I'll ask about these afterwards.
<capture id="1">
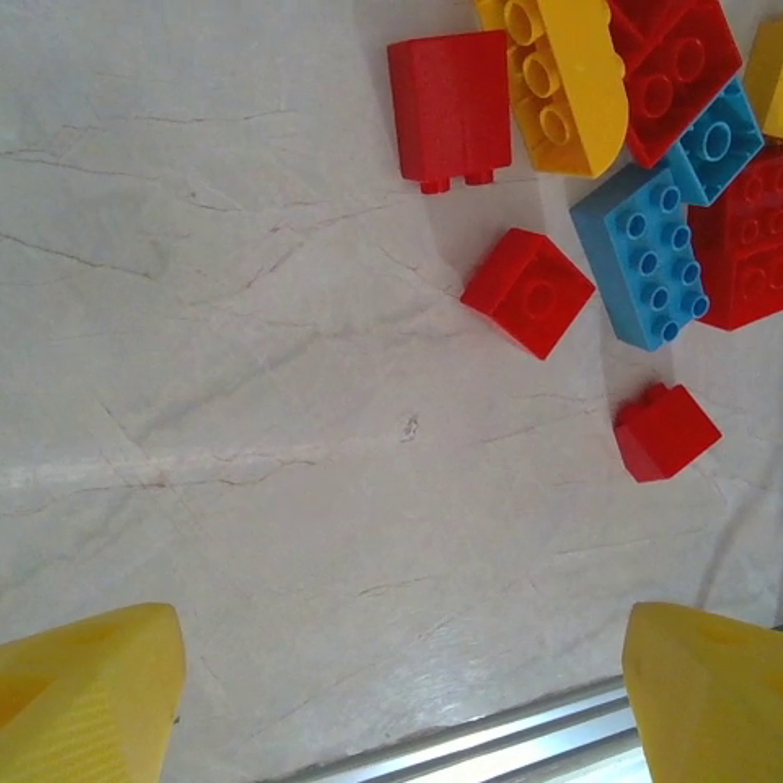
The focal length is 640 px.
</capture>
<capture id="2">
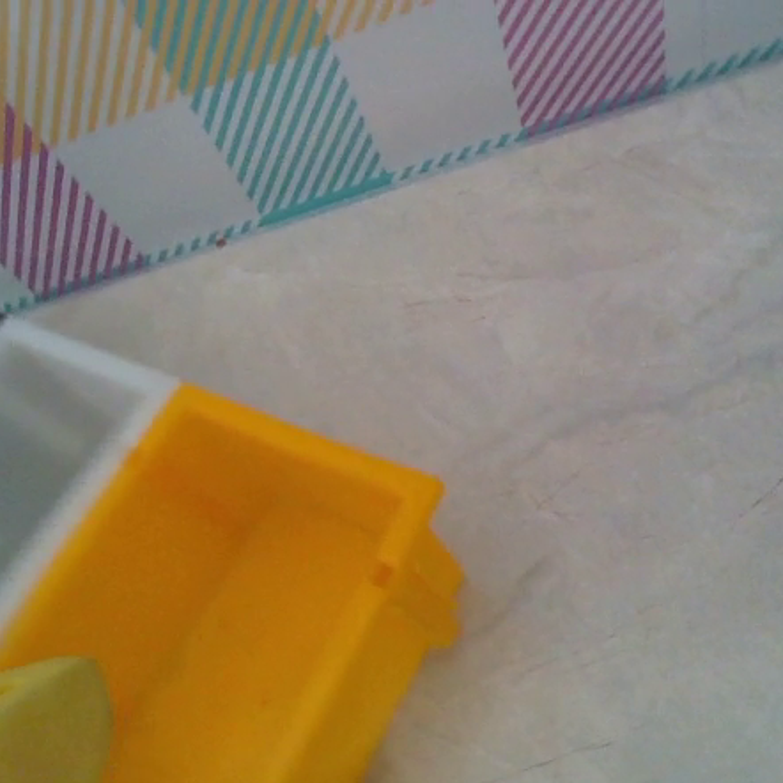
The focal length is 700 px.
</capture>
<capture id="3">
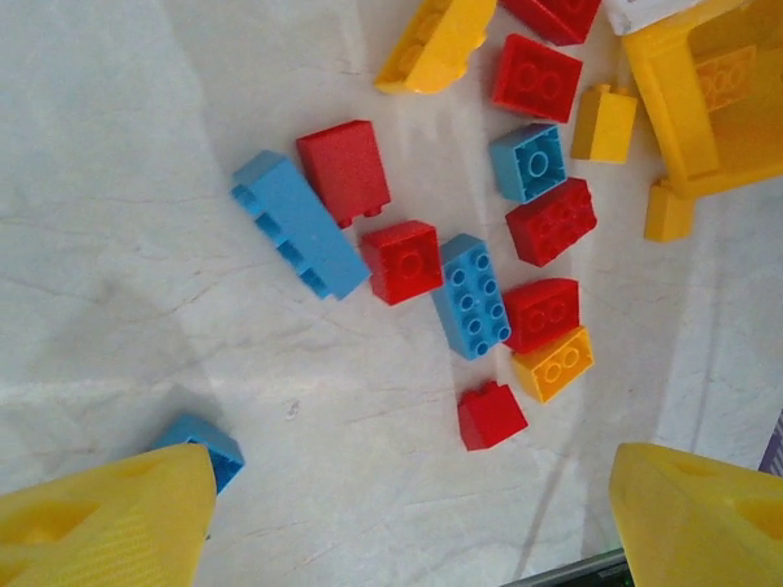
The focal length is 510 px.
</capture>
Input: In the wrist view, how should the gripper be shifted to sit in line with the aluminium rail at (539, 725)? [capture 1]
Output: Needs 3.0in right and 9.6in down to point at the aluminium rail at (539, 725).
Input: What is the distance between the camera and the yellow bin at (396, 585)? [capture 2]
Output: About 8.2in.
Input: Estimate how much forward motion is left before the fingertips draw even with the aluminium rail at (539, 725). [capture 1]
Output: The aluminium rail at (539, 725): 6.5in.
